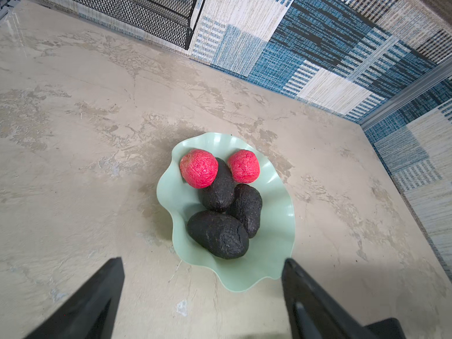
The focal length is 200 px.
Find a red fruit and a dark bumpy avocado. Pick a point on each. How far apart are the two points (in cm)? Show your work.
Red fruit: pixel (199, 163), depth ≈ 29.2 cm
Dark bumpy avocado: pixel (215, 229), depth ≈ 27.1 cm
Gap across the image ≈ 8.7 cm
Depth gap = 29.2 - 27.1 = 2.1 cm
Distance = √(gap across the image² + depth gap²) = √(8.7² + 2.1²) = 8.9 cm
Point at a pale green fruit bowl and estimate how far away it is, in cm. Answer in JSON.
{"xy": [240, 272], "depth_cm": 25.9}
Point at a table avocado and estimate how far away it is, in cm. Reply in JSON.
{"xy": [216, 195], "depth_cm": 30.0}
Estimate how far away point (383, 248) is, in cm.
46.6
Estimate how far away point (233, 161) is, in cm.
33.6
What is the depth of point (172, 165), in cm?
28.2
